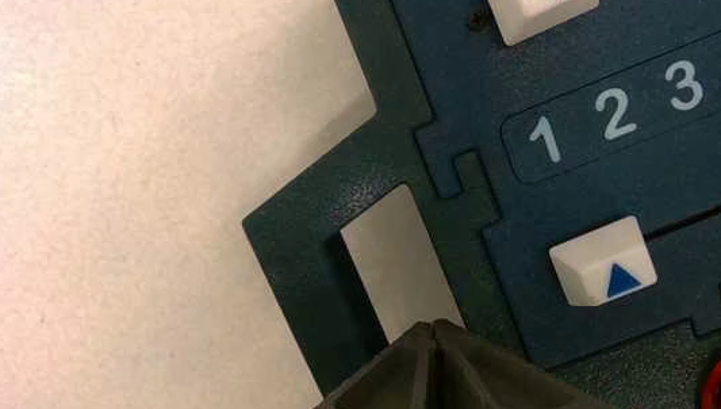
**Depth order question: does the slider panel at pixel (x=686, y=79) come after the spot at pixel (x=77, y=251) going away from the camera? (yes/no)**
no

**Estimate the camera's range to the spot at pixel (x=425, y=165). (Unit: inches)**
4.6 inches

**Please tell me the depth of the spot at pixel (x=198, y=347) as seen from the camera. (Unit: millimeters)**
214 millimeters

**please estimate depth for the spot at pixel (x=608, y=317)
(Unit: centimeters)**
12.1 centimeters

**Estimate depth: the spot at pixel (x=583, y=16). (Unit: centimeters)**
10.9 centimeters

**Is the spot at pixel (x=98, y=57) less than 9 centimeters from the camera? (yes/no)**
no

